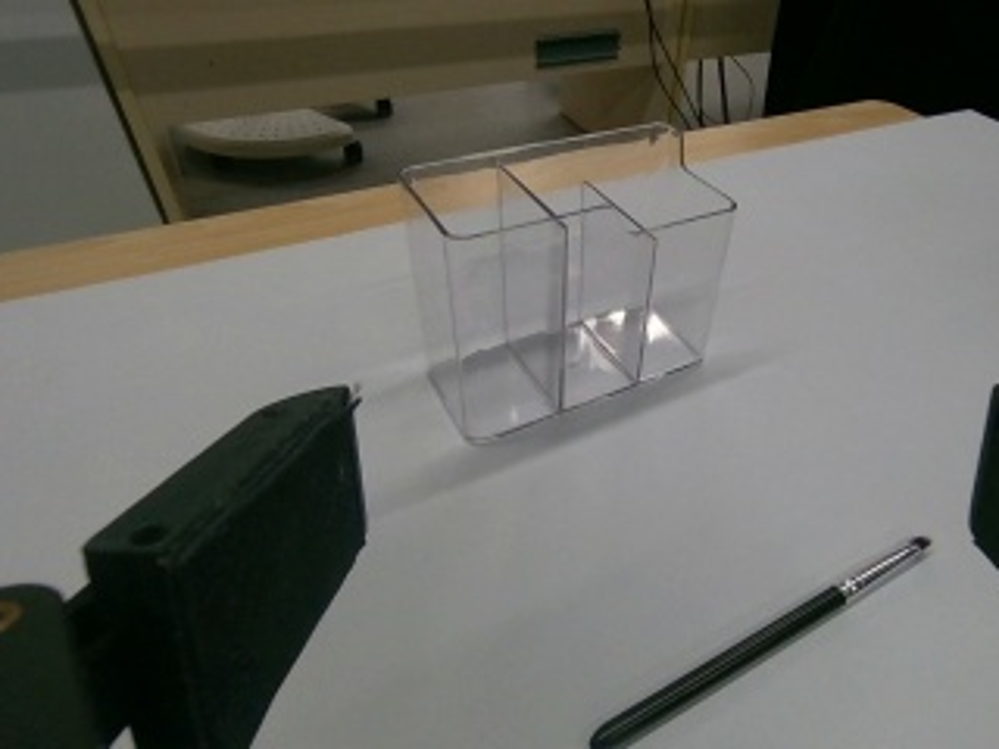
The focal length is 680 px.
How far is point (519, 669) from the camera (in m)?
0.21
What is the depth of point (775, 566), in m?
0.25
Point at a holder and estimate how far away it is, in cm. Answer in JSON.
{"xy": [569, 229], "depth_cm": 24.4}
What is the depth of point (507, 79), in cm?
148.5
